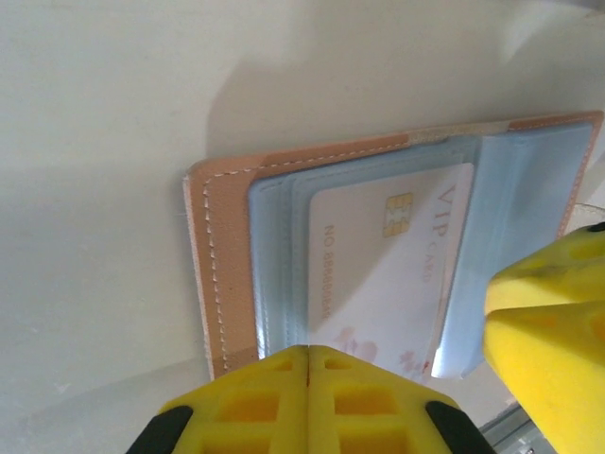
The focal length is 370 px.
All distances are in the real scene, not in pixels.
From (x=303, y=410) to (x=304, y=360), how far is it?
1.9 cm

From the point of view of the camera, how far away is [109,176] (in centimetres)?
6.8

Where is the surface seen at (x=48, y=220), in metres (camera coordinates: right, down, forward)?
(-0.045, -0.001, 0.065)

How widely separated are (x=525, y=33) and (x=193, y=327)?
12.6cm

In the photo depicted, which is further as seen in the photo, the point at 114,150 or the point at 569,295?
the point at 569,295

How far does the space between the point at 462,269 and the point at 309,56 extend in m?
0.09

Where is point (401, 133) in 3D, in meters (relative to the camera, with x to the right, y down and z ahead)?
(0.026, -0.025, 0.099)

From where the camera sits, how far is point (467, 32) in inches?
3.88

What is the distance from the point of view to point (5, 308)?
67mm

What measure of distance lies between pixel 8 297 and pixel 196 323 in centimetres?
3.7

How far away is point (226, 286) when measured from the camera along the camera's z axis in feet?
0.27

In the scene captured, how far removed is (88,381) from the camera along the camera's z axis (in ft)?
0.27

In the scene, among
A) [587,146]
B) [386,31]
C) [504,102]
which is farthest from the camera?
[587,146]

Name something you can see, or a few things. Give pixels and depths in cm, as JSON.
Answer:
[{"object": "card holder", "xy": [228, 266], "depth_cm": 8.2}]

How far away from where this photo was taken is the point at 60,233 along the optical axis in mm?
67

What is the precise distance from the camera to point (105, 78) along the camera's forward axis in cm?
6.2

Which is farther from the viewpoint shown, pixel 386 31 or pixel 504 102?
pixel 504 102

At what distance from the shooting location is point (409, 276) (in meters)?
0.11
